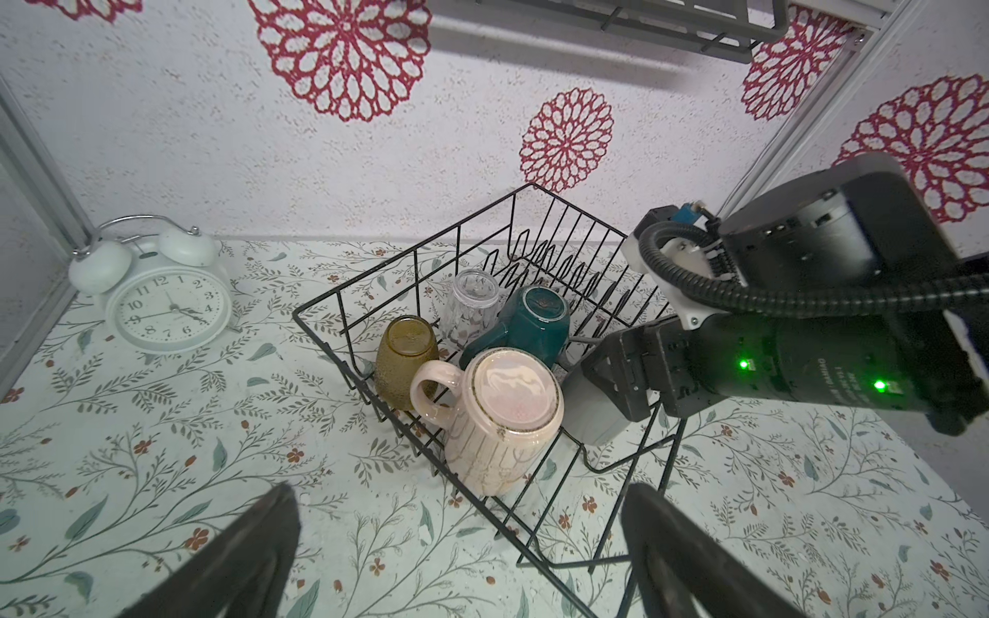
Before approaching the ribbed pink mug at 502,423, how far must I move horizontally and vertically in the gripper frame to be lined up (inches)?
Aligning the claw with the ribbed pink mug at 502,423 in the gripper frame takes 0.9 in to the right and 3.9 in down.
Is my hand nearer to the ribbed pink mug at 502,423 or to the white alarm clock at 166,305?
Looks like the ribbed pink mug.
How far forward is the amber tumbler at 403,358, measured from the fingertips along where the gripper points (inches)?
8.2 in forward.
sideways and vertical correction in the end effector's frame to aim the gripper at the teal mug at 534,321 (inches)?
Aligning the claw with the teal mug at 534,321 in gripper coordinates takes 2.5 in to the right and 3.0 in down.
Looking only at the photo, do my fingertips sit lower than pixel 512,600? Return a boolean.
False.
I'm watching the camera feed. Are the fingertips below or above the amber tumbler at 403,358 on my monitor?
In the 2D image, the fingertips are below the amber tumbler at 403,358.
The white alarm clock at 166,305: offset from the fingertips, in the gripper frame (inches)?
Measured from the fingertips in the gripper's frame, the white alarm clock at 166,305 lies 11.8 in to the left, 2.6 in down and 9.6 in forward.
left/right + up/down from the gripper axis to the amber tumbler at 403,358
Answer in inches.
The in-plane displacement from the gripper axis to the amber tumbler at 403,358 amounts to 2.5 in to the left and 4.0 in down.
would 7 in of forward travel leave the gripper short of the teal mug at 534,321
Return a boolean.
True
